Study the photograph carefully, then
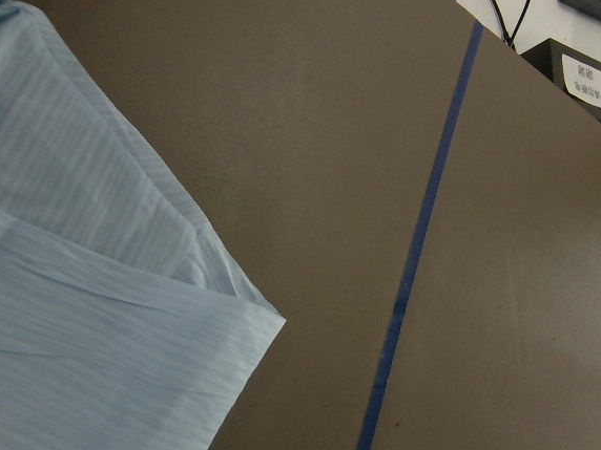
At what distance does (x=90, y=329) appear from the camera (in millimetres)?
237

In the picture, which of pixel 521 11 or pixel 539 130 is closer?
pixel 539 130

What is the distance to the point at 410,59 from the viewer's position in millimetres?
379

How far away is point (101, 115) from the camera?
0.258 meters

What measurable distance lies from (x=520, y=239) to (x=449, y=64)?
6.13 inches

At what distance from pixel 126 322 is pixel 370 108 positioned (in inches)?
8.65

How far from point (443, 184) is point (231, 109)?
17.3 cm

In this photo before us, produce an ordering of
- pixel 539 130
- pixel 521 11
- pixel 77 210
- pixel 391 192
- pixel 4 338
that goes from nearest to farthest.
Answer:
pixel 4 338 < pixel 77 210 < pixel 391 192 < pixel 539 130 < pixel 521 11

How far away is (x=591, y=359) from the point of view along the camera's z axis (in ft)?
1.356

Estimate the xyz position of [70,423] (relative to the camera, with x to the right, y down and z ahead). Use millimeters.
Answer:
(-106, 92, 223)

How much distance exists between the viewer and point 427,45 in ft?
1.284

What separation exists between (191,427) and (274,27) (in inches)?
9.85

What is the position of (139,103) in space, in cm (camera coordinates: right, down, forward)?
(-9.0, -6.8, 27.3)

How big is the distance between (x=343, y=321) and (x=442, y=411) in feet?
0.326

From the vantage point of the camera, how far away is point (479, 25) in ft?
1.402

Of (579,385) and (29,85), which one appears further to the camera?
(579,385)

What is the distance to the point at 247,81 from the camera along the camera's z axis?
308 mm

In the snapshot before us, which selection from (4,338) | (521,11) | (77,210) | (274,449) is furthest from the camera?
(521,11)

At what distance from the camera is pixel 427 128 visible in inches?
14.74

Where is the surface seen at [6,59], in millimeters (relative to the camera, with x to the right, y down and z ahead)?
(-144, -81, 238)

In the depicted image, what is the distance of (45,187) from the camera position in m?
0.241

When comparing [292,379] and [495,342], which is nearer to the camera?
[292,379]

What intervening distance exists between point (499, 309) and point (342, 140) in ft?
0.593
